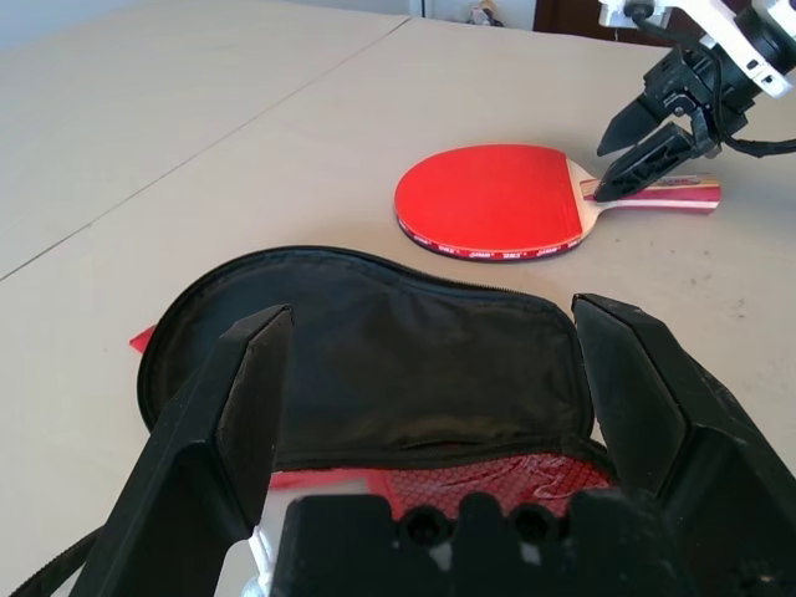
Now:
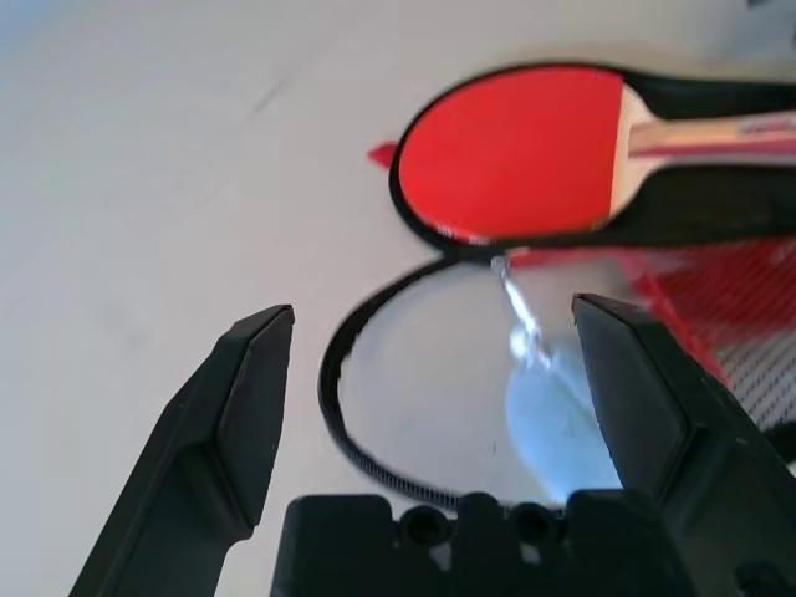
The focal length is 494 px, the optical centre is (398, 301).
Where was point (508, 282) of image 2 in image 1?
hidden
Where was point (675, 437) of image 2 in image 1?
on the gripper
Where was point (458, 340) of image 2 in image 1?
hidden
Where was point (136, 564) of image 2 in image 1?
on the gripper
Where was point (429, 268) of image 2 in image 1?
hidden
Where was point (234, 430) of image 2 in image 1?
on the gripper
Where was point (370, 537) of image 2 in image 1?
on the gripper
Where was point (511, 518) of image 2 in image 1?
on the gripper
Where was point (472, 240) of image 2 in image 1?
hidden
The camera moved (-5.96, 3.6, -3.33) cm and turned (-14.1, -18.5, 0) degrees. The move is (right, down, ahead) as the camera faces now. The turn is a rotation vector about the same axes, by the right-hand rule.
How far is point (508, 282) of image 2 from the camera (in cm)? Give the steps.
Same point in image 1: hidden, so can't triangulate
Depth by eye: about 30.4 cm
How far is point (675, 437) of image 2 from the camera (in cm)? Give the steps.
Same point in image 1: it moves with the camera, so can't triangulate
Depth by eye: about 7.7 cm
